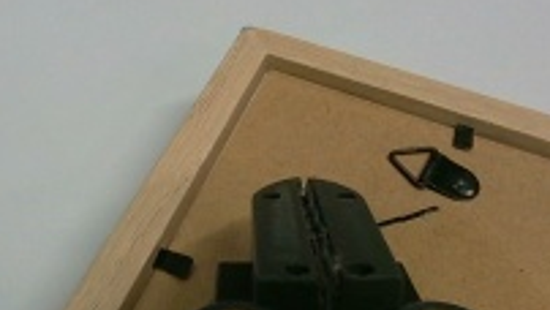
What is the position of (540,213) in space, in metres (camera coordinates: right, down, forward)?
(0.060, 0.014, 0.136)

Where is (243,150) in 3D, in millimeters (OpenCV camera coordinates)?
(-7, -1, 134)

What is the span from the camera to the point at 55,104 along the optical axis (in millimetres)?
170

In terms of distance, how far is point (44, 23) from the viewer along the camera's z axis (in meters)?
0.193

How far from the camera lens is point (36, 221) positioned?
0.470 ft

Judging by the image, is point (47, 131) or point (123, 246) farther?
point (47, 131)

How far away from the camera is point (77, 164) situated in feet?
0.513

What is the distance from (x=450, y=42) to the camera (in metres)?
0.206

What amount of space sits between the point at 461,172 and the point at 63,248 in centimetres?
9.6

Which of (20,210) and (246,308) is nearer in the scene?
(246,308)

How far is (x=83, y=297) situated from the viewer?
10.4 cm

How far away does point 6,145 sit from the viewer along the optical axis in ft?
0.519

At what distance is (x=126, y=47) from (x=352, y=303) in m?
0.138

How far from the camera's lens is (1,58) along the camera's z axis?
18.0 centimetres

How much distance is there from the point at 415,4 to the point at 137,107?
0.109 meters

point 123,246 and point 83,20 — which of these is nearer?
point 123,246

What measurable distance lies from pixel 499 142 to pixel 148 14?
118 millimetres

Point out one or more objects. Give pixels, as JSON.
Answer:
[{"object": "black metal hanger", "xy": [431, 172]}]
